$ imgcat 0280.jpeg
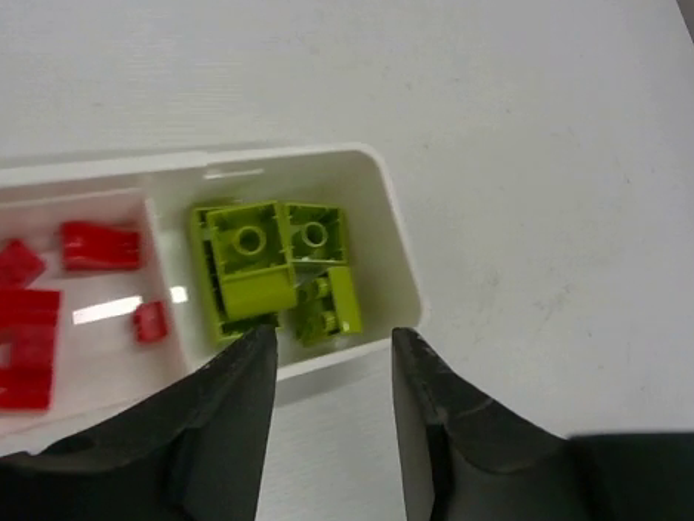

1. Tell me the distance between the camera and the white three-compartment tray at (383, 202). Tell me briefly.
Depth: 28.3 cm.
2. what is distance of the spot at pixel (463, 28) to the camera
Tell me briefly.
Somewhere near 43.1 cm.
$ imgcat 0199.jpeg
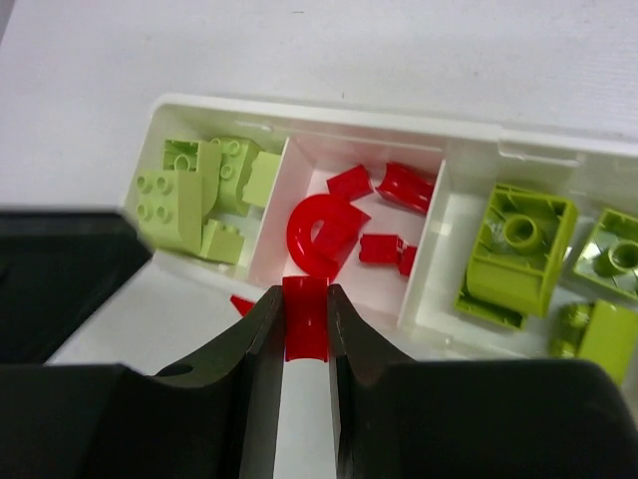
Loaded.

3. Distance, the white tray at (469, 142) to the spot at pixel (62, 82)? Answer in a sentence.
The distance is about 40.7 cm.
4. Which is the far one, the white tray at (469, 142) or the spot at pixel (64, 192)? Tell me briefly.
Probably the spot at pixel (64, 192).
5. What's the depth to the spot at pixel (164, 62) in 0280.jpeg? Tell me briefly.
Close to 31.6 cm.
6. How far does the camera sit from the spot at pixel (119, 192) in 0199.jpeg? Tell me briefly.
Depth: 32.7 cm.
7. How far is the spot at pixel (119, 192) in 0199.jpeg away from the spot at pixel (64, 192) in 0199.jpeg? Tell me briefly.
Best guess: 7.3 cm.
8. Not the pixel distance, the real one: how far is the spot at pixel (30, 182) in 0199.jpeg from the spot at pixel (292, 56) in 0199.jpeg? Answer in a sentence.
That's roughly 29.3 cm.
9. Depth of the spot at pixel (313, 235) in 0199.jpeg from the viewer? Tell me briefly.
About 23.4 cm.
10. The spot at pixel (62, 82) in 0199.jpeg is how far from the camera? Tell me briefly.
38.7 cm or so.
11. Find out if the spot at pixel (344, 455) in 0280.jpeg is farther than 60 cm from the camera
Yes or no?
No
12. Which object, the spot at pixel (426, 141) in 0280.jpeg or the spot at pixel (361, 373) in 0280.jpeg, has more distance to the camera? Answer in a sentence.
The more distant is the spot at pixel (426, 141) in 0280.jpeg.
